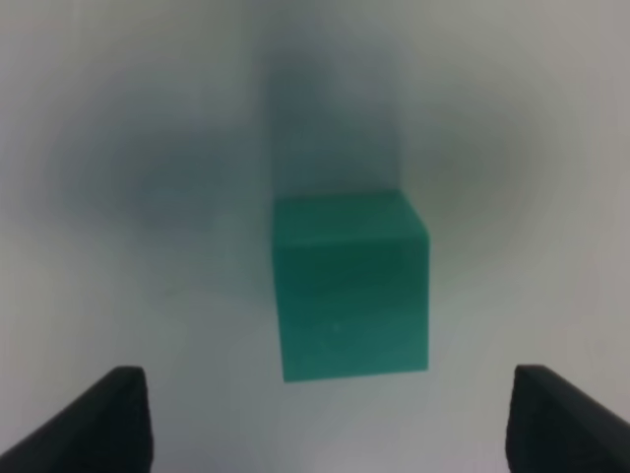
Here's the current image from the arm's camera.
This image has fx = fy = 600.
Q: how far sideways is the teal cube at (x=350, y=253) from the tool tip
A: right: 4mm
Q: How far into the scene is the teal cube at (x=350, y=253), counting from the camera?
A: roughly 149mm
Q: Point the gripper at the teal cube at (x=350, y=253): going by the camera picture, up or down?
A: up
